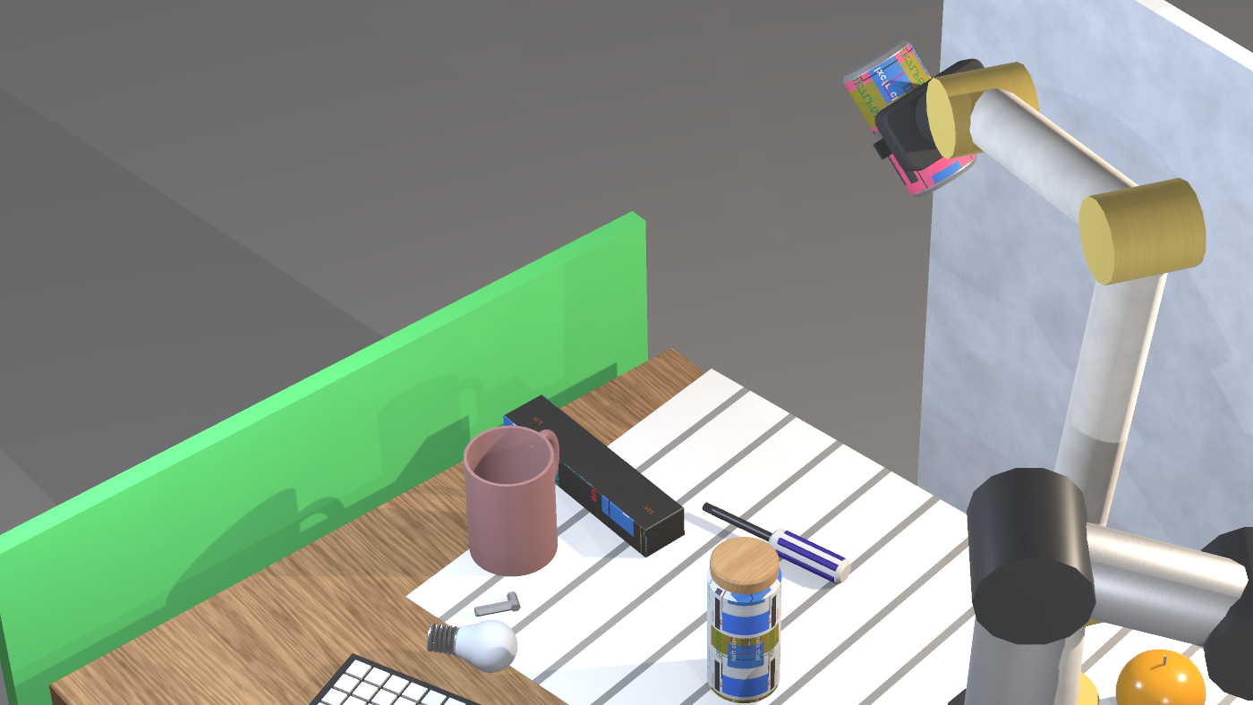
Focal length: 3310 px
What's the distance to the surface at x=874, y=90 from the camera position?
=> The camera is 2.80 metres from the surface at x=874, y=90.
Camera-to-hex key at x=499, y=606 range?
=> Somewhere near 2.91 metres.
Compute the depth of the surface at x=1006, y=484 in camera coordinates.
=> Close to 2.37 metres.
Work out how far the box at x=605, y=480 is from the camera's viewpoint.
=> The box at x=605, y=480 sits about 2.99 metres away.
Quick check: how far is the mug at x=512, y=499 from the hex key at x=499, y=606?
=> ~0.10 metres
